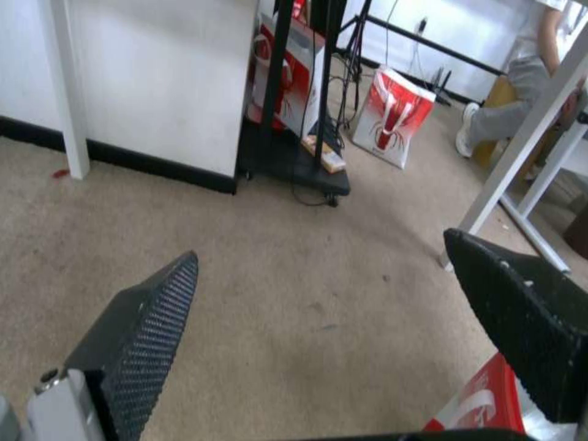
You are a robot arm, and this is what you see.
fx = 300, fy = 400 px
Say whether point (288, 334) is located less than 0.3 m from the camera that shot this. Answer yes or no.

no

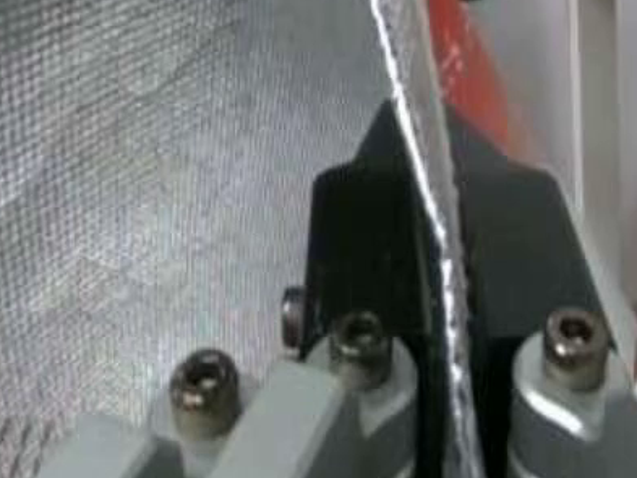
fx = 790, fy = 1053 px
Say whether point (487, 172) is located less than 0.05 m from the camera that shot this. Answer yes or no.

no

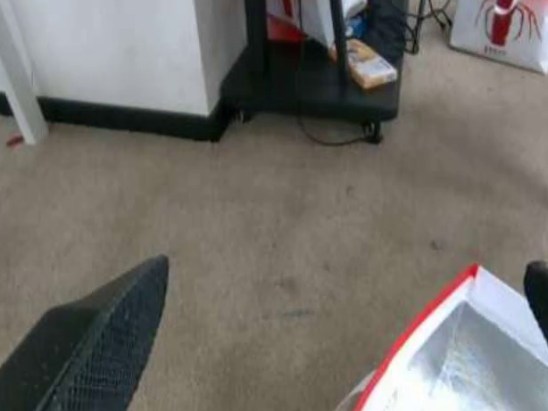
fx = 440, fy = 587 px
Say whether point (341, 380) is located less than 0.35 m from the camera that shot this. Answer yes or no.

no

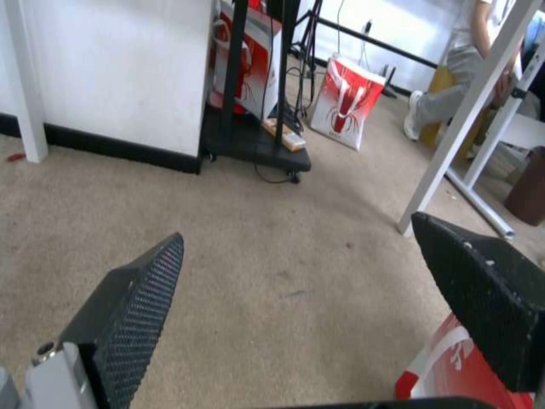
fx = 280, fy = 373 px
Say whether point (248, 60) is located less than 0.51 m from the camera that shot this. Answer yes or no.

no

